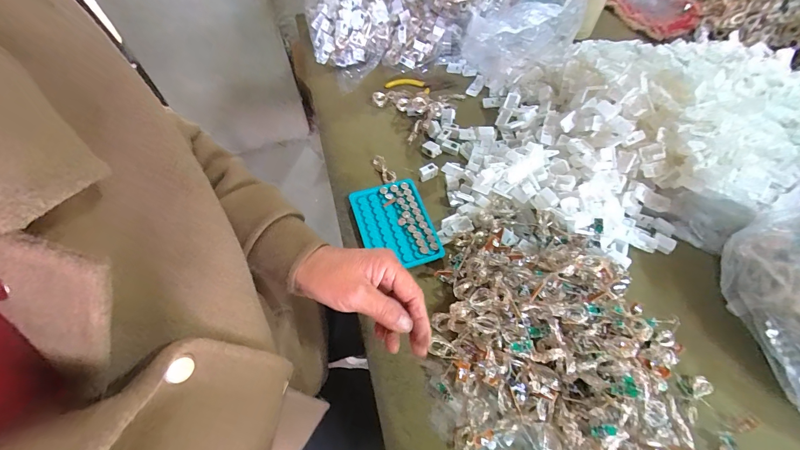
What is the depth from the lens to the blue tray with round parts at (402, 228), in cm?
45.8
